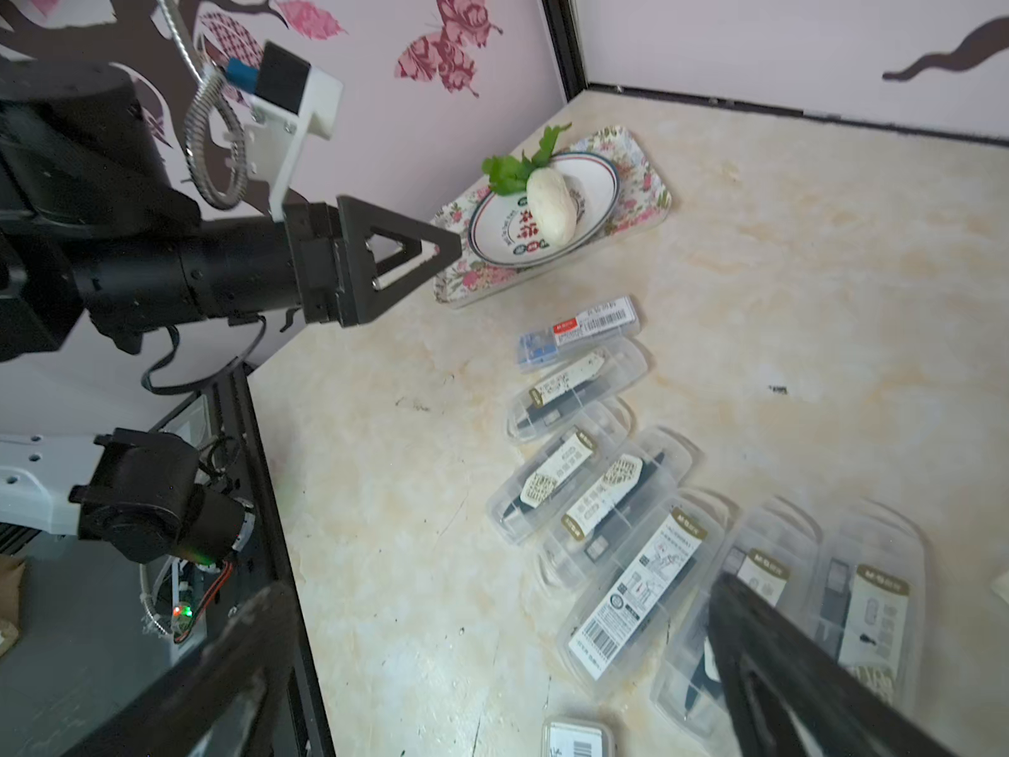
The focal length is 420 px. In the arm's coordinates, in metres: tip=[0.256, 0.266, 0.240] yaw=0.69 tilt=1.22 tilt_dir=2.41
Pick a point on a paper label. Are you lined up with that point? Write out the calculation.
Paper label: at (602, 634)
Where the gripper would land if it went straight down: (641, 709)
Error right in the picture ≈ -0.015 m
Error up in the picture ≈ 0.034 m
Picture right, in the arm's axes = (cos(yaw), sin(yaw)) = (cos(0.69), sin(0.69)) = (0.771, 0.637)
Picture up, in the arm's axes = (-sin(yaw), cos(yaw)) = (-0.637, 0.771)
Move = error right · picture right + error up · picture up = -0.015 · (0.771, 0.637) + 0.034 · (-0.637, 0.771) = (-0.033, 0.017) m
Target = tip + move = (0.256, 0.266) + (-0.033, 0.017) = (0.223, 0.283) m
Distance to move = √((-0.033)² + 0.017²) = 0.037 m
Lined up (within 0.02 m)? 0.037 ≥ 0.02, so no
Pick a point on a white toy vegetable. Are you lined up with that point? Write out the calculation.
White toy vegetable: at (552, 206)
Where the gripper would land if it went straight down: (641, 709)
Error right in the picture ≈ -0.004 m
Error up in the picture ≈ 0.416 m
Picture right, in the arm's axes = (cos(yaw), sin(yaw)) = (cos(0.69), sin(0.69)) = (0.771, 0.637)
Picture up, in the arm's axes = (-sin(yaw), cos(yaw)) = (-0.637, 0.771)
Move = error right · picture right + error up · picture up = -0.004 · (0.771, 0.637) + 0.416 · (-0.637, 0.771) = (-0.268, 0.318) m
Target = tip + move = (0.256, 0.266) + (-0.268, 0.318) = (-0.012, 0.584) m
Distance to move = √((-0.268)² + 0.318²) = 0.416 m
Lined up (within 0.02 m)? 0.416 ≥ 0.02, so no
